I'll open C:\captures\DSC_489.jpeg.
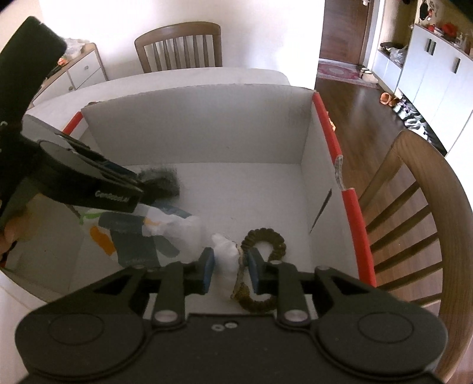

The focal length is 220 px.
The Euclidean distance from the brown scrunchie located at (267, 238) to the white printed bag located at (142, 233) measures 11.7 centimetres.
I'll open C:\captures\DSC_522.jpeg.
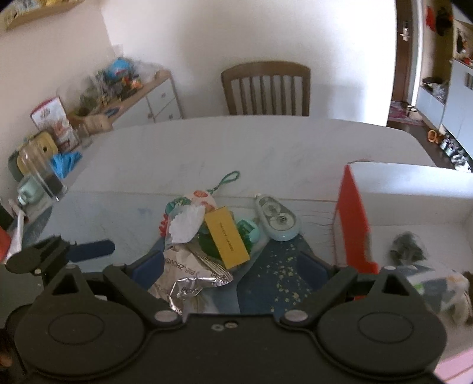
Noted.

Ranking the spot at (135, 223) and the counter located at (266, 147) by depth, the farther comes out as the counter located at (266, 147).
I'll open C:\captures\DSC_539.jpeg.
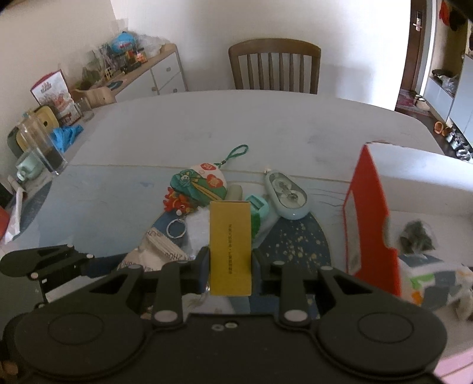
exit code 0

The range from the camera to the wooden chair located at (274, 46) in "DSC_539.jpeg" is 86.2 centimetres.
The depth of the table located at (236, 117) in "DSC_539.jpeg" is 44.6 centimetres.
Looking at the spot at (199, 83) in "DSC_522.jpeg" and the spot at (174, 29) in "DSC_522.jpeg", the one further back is the spot at (199, 83) in "DSC_522.jpeg".
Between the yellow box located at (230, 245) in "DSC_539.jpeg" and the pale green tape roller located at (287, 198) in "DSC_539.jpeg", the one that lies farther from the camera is the pale green tape roller.
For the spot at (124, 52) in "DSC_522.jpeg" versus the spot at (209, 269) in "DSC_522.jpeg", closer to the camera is the spot at (209, 269) in "DSC_522.jpeg".
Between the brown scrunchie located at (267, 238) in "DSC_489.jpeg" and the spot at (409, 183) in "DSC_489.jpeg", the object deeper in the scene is the spot at (409, 183) in "DSC_489.jpeg".
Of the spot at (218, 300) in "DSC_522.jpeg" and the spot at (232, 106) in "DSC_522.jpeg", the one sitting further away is the spot at (232, 106) in "DSC_522.jpeg".
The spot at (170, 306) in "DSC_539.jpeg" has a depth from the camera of 6.1 centimetres.
